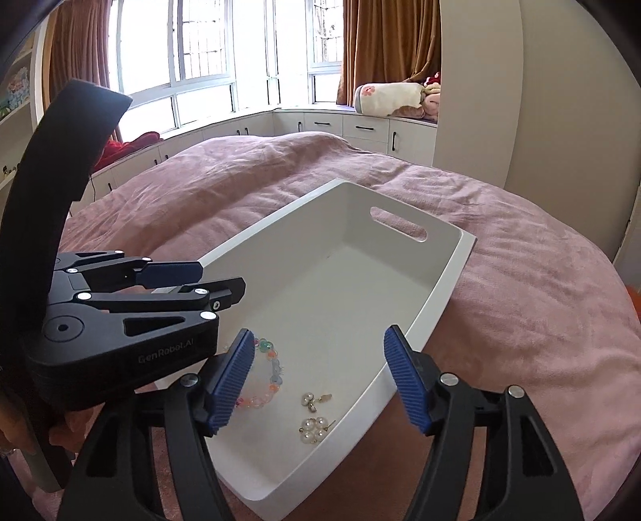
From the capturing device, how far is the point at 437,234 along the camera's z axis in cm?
24.8

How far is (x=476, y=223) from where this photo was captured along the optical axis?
38.9cm

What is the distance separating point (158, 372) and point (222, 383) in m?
0.024

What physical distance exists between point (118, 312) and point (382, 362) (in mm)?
223

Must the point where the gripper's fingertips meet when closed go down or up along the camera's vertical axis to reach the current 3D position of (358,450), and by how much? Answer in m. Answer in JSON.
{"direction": "down", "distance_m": 0.115}

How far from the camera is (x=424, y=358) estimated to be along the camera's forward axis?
88 millimetres

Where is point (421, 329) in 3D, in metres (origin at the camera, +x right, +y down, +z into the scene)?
(0.065, 0.041, 0.147)

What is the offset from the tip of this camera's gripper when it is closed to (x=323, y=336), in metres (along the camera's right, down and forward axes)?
(0.001, 0.037, 0.122)

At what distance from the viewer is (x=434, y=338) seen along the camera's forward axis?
0.235 metres

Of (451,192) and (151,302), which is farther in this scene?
(451,192)

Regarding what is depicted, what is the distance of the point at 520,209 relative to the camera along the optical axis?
431 mm

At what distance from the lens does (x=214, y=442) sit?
0.167 metres

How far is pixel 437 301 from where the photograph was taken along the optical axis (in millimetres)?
163

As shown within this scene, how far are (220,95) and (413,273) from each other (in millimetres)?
2617

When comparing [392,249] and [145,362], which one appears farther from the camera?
[392,249]

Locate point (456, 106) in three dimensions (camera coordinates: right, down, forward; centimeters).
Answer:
(60.2, -71.1, 79.7)

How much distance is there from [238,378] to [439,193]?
0.535 m

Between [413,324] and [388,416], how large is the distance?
9.8cm

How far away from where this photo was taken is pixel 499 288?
0.270m

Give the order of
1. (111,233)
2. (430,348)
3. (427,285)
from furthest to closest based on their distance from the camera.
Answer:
(111,233)
(427,285)
(430,348)

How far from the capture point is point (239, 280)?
15.7 cm

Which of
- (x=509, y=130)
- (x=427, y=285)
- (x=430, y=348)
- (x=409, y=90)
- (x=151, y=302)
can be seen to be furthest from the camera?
(x=409, y=90)

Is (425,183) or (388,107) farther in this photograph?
(388,107)

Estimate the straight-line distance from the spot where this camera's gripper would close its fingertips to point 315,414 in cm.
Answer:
11.4

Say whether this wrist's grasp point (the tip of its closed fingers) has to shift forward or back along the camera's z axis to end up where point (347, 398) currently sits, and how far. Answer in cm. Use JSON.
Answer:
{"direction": "forward", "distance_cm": 7.2}

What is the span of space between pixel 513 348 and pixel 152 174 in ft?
3.744

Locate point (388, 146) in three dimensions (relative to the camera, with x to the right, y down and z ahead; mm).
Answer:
(440, -781, 1429)
